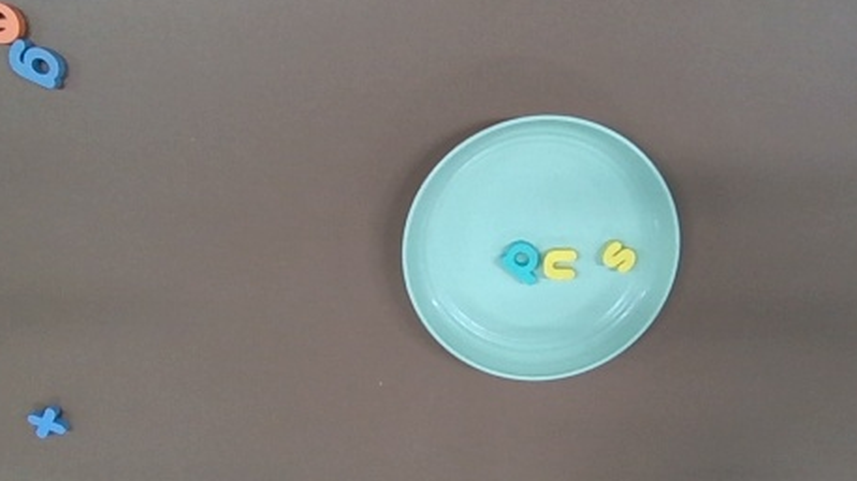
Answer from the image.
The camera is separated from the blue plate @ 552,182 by 0.52 metres.
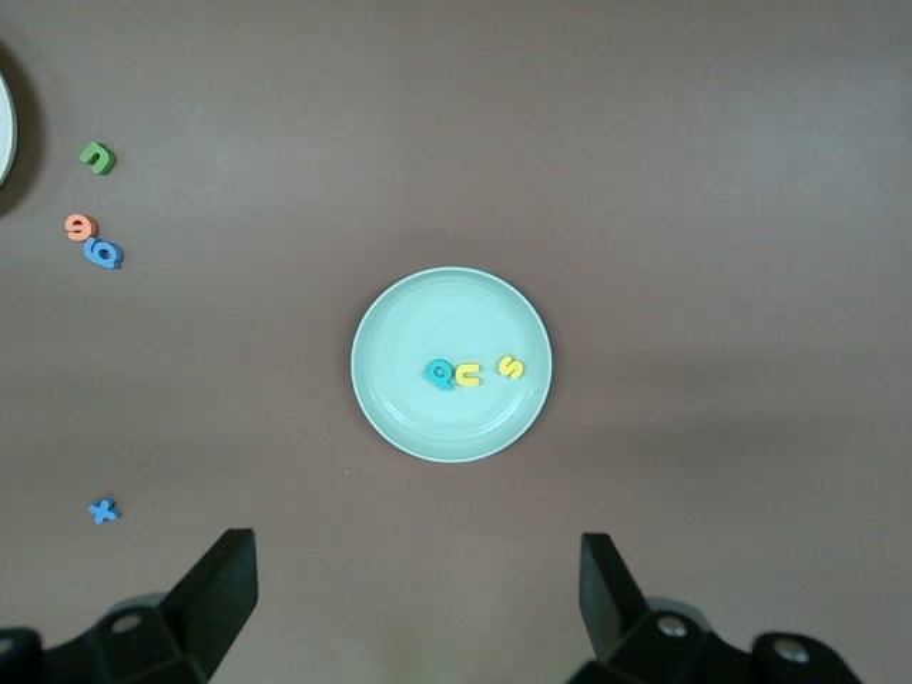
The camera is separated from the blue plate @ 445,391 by 0.57 metres.
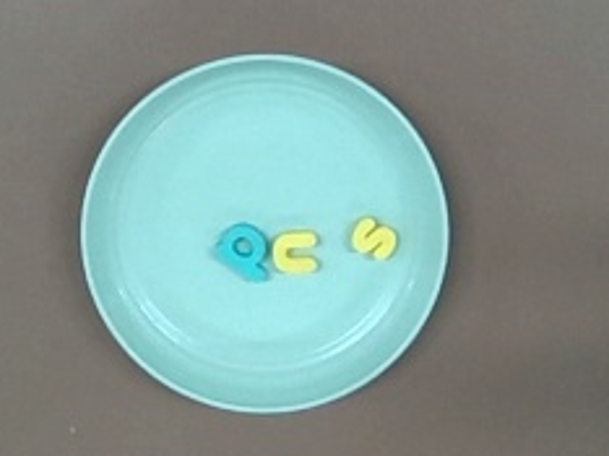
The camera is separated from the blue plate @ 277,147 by 0.55 metres.
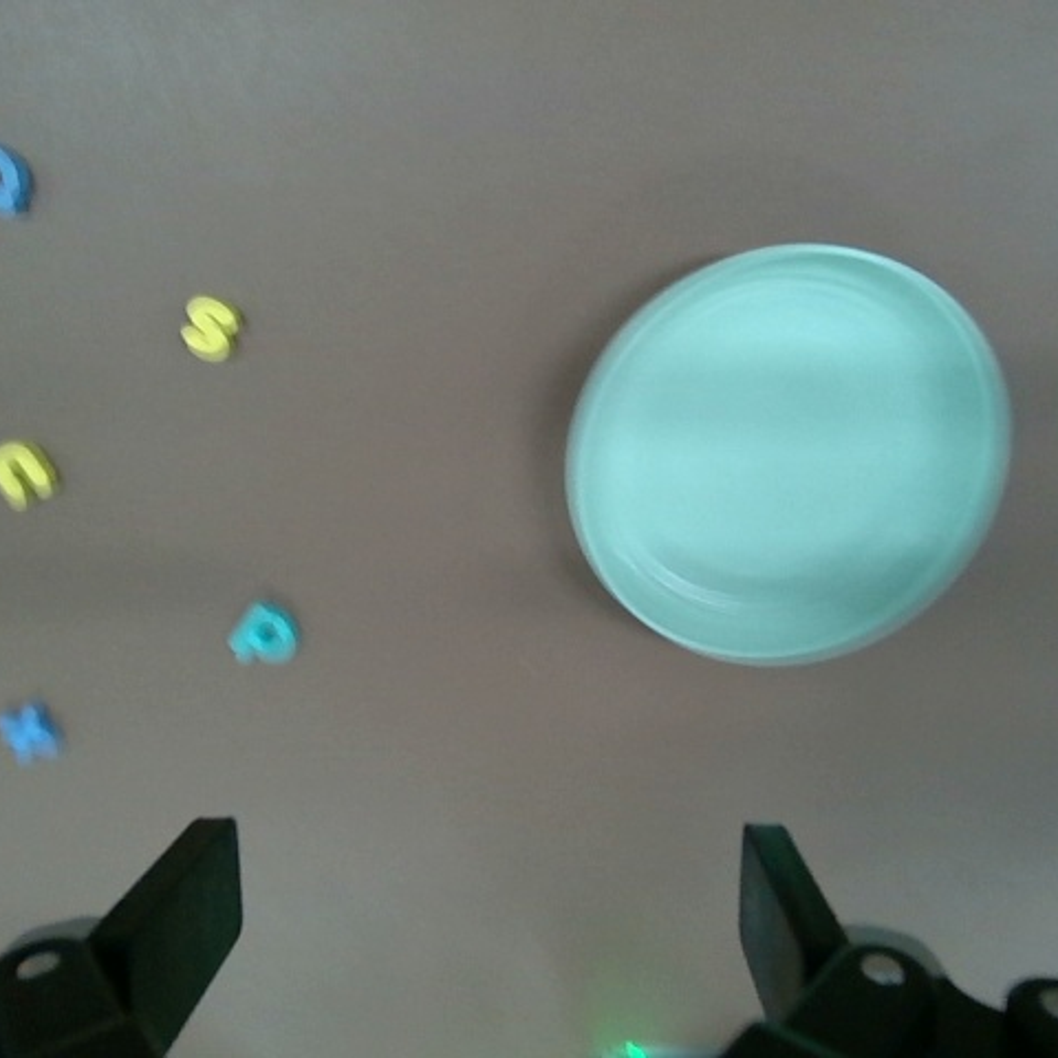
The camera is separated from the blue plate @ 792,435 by 0.41 metres.
